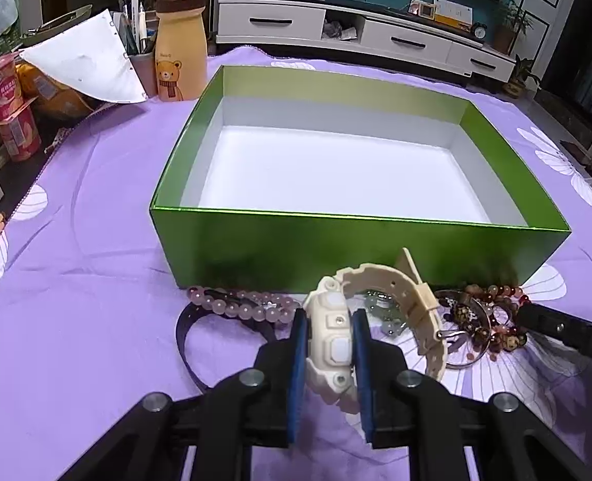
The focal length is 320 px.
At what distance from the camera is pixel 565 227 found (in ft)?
0.561

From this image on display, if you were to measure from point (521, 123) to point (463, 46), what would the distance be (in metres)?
1.620

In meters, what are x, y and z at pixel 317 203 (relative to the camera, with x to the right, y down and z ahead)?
(0.018, -0.030, 0.259)

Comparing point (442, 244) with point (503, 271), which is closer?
point (442, 244)

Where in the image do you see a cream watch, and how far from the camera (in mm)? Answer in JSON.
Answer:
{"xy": [337, 338], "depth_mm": 103}

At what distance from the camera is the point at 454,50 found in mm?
1597

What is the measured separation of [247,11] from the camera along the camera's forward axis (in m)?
1.391

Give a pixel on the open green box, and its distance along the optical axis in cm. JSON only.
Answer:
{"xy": [355, 250], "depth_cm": 17.1}

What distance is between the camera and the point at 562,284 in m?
0.229

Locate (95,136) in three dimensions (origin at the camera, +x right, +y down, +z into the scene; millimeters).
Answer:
(-234, -116, 299)

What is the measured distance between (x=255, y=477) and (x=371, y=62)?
6.731 feet

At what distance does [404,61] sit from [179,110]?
1.834m

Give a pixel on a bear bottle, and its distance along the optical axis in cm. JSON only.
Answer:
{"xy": [179, 59], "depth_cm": 32.0}

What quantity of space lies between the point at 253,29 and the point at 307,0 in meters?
0.342

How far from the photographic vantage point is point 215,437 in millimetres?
57

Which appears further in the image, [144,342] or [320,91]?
[320,91]

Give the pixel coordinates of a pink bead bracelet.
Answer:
(241, 302)

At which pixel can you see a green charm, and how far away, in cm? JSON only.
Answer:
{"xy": [383, 317], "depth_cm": 19.3}

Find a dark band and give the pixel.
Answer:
[184,348]

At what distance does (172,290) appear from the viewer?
19.7 centimetres

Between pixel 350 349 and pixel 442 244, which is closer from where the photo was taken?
pixel 350 349

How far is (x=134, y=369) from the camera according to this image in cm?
16.0

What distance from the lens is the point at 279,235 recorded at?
16.0 cm
